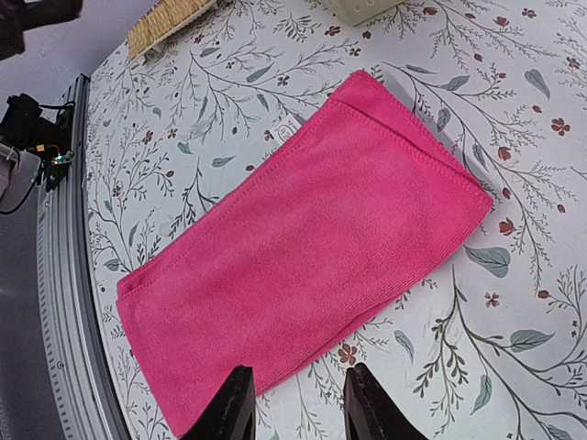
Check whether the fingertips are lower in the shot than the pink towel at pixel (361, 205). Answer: Yes.
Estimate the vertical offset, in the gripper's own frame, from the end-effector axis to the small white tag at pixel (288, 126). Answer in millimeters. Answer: Up: 47 mm.
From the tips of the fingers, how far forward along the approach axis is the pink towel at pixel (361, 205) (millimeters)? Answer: Approx. 130 mm.
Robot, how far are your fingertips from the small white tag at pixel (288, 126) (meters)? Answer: Approx. 0.218 m.
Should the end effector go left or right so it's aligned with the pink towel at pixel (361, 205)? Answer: Right.
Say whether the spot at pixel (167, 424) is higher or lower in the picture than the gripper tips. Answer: Lower.
